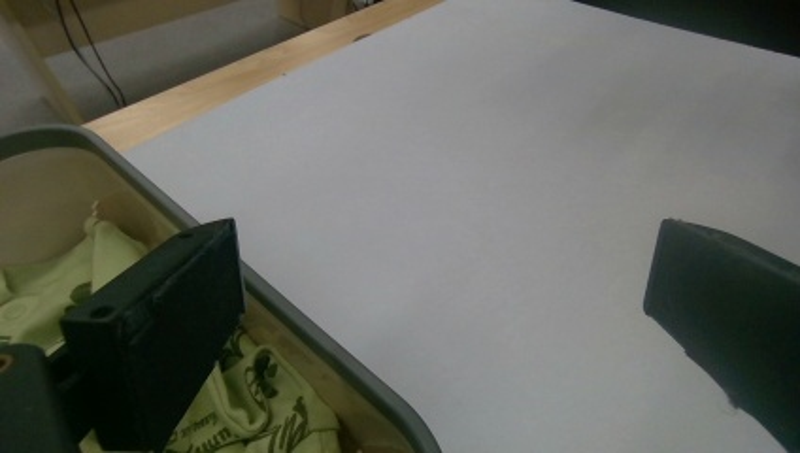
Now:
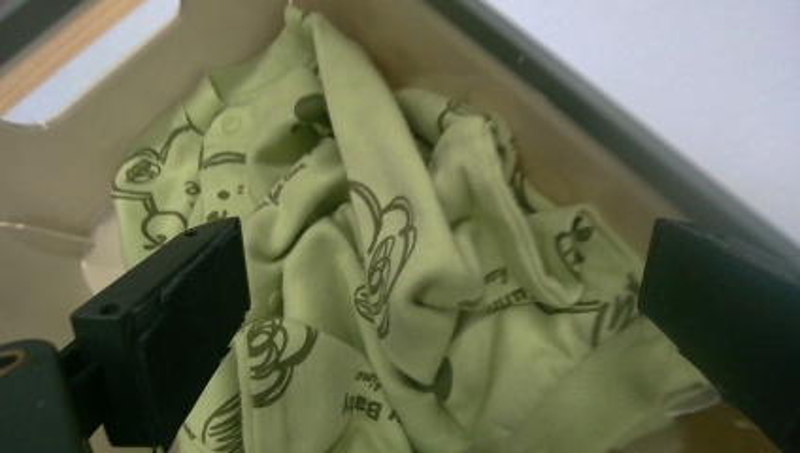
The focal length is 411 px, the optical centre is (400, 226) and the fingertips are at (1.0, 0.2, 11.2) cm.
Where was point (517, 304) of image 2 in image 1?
[226, 444]
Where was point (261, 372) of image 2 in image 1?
out of view
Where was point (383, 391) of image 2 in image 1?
out of view
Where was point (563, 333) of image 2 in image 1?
out of view
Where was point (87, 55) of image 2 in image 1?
out of view
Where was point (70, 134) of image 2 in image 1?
out of view
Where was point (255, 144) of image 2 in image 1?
[25, 325]
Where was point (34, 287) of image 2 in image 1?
out of view
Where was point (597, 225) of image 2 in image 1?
[279, 361]
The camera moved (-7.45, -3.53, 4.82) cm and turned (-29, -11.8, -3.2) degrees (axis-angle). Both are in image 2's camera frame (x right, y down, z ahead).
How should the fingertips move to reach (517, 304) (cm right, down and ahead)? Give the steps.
In image 1: (226, 444)
Lens distortion: small
Corrected for the turn = (226, 444) rotated by (29, 11.8, 3.2) degrees = (329, 207)
Disparity in x = 329 − 517 = -188 px
Pixels from centre = 329 − 400 = -71 px
Depth = (focal length × move right − pixels from centre × move ahead) / disparity = (411 × (-7.45) − (-71) × 4.82) / (-188) = (-3061.95 − (-342.22)) / (-188) = -2719.73 / (-188) = 14.5 cm
Right of the camera = (x − centre x) × depth / focal length = (517 − 400) × 14.5 / 411 = 4.1 cm
Down from the camera = (y − centre y) × depth / focal length = (304 − 226) × 14.5 / 411 = 2.8 cm
Offset = (right, down, depth) − fingertips = (4.1, 2.8, 14.5) − (1.0, 0.2, 11.2) = (3.1, 2.6, 3.3) cm
Between the fingers? no
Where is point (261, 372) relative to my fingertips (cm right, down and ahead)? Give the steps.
In image 1: out of view, so can't triangulate
Depth by eye ≈ 12.7 cm
Right of the camera = (x − centre x) × depth / focal length = (261 − 400) × 12.7 / 411 = -4.3 cm
Down from the camera = (y − centre y) × depth / focal length = (372 − 226) × 12.7 / 411 = 4.5 cm
Offset = (right, down, depth) − fingertips = (-4.3, 4.5, 12.7) − (1.0, 0.2, 11.2) = (-5.3, 4.3, 1.5) cm
Between the fingers? no
